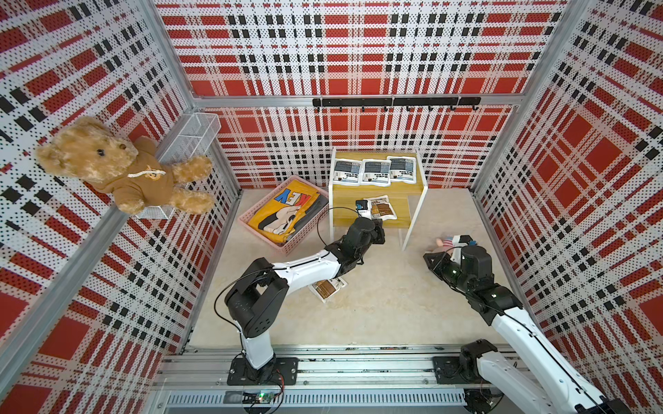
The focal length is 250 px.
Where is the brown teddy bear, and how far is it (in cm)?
(87, 148), 49.1 cm
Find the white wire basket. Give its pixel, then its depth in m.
(193, 136), 0.789 m
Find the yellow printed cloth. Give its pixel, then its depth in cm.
(276, 220), 103.2 cm
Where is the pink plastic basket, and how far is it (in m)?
(243, 221), 1.034 m
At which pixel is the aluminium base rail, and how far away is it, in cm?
(410, 377), 74.3 cm
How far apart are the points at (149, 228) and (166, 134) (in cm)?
30.5
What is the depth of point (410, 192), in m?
0.774
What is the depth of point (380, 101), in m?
0.908
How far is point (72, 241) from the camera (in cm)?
52.2
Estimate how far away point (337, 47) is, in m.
0.799
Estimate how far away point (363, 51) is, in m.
0.811
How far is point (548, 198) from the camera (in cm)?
84.0
